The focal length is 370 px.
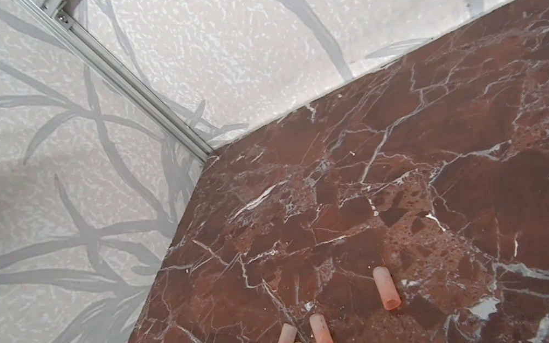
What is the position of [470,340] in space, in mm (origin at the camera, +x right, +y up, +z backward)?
(148, -121, -270)

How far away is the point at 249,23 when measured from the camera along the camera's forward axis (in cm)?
63.5

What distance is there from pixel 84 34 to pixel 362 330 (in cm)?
70.9

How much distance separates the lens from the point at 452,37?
504mm

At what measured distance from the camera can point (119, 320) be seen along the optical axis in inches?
26.06

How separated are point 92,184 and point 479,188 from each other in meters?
0.638

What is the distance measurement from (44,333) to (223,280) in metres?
0.315

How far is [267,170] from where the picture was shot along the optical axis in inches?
24.63

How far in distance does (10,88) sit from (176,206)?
1.162 ft

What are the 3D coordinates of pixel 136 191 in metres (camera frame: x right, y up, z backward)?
(-0.283, -0.041, -0.755)

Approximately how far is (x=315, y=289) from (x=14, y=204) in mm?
510

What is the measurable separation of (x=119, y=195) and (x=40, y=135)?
0.163 meters

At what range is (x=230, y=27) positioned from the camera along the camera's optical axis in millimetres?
651

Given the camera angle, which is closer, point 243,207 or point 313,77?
point 243,207

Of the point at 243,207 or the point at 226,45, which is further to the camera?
the point at 226,45

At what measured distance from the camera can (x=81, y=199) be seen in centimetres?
67.3

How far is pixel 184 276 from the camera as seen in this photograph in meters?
0.599

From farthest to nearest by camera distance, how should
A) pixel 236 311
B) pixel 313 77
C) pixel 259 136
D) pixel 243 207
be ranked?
pixel 259 136 > pixel 313 77 > pixel 243 207 > pixel 236 311

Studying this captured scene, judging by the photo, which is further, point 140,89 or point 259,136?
point 140,89

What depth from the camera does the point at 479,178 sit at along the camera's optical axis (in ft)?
1.143

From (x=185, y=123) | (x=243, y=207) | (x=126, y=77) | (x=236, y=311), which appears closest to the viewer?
(x=236, y=311)

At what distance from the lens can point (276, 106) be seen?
2.404 feet

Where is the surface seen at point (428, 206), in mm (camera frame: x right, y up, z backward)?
(154, -34, -370)
